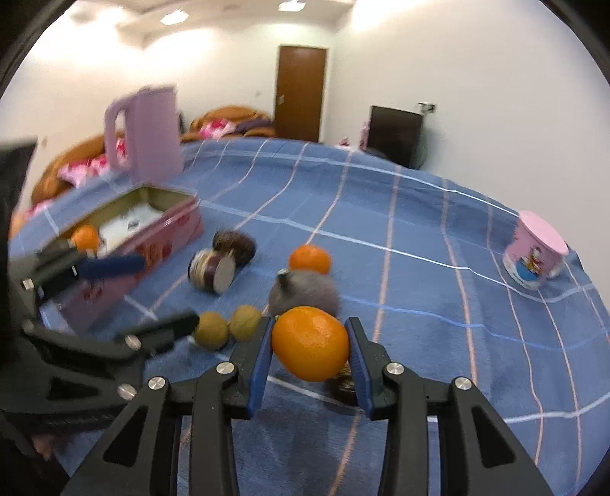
From where this photo was taken, how far away is the spot at (335, 453)?
A) 1.8 inches
B) 3.9 inches
B)

Find the depth of the spot at (292, 426).
A) 4.5 inches
B) 1.7 inches
C) 2.8 inches
A)

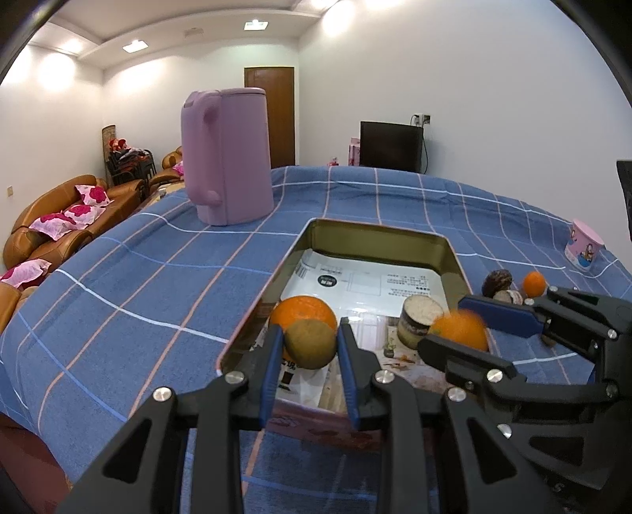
From where this photo was taken, how far away is the spot at (423, 79)?
A) 23.0 inches
B) 47.0 inches
C) 195.6 inches
D) 95.9 inches
B)

Find the depth of the spot at (294, 172).
A) 17.9 inches
B) 10.8 inches
A)

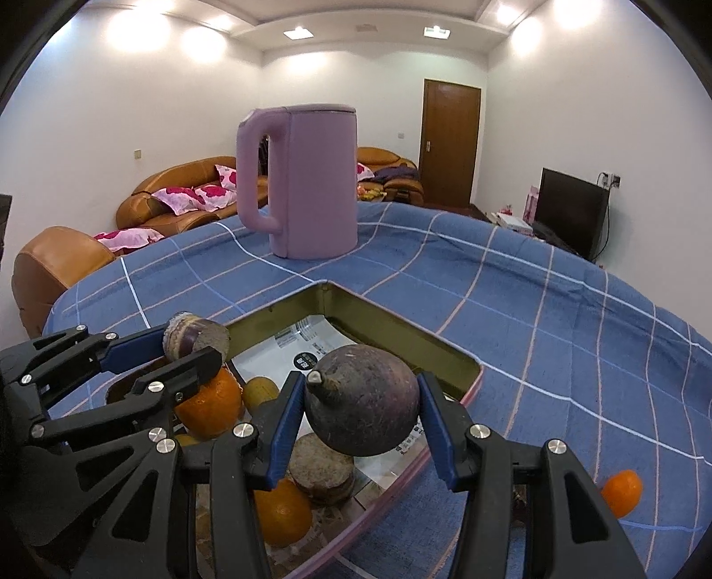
From where this photo was taken, how far away is the spot at (291, 191)?
A) 6.5 inches
B) 12.7 inches
C) 3.3 inches
B)

Find the depth of the spot at (308, 190).
A) 12.8 inches
B) 6.4 inches
C) 25.8 inches
A)

